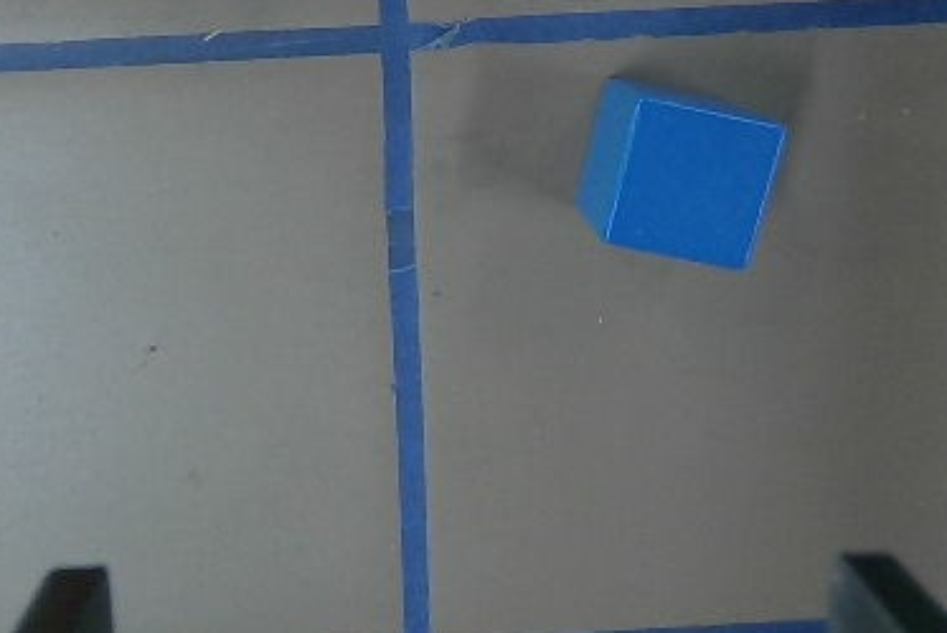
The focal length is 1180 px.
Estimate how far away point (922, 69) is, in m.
0.42
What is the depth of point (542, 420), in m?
0.44
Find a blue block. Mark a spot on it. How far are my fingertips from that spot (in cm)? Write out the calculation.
Where the fingertips would meet: at (462, 586), depth ≈ 16.0 cm
Blue block: at (684, 174), depth ≈ 37.4 cm
Ahead = object depth - fingertip depth = 37.4 - 16.0 = 21.4 cm
Right of the fingertips ≈ 8.6 cm
Down from the fingertips ≈ -5.3 cm
Straight-line distance = √(ahead² + right² + down²) = √(21.4² + 8.6² + (-5.3)²) = 23.7 cm
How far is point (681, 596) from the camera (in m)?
0.46
